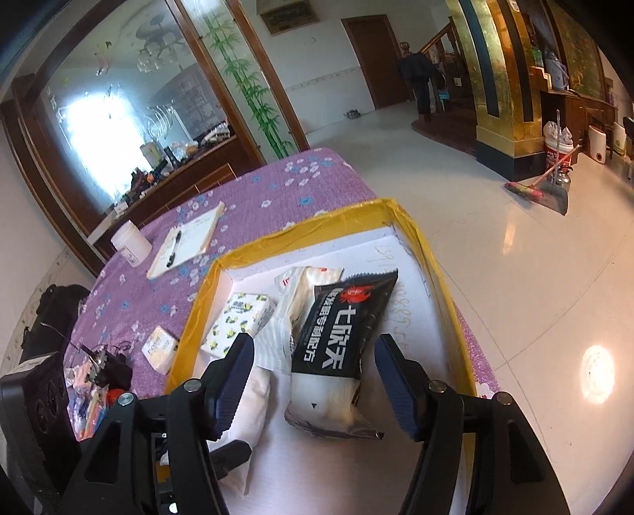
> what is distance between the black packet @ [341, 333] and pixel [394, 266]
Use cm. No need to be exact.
10cm
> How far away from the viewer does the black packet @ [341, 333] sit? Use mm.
148mm
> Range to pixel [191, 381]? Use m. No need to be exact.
0.07m
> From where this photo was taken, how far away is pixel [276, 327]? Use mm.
171mm
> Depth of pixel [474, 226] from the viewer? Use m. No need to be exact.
1.18m
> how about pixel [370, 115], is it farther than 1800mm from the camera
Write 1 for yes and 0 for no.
1
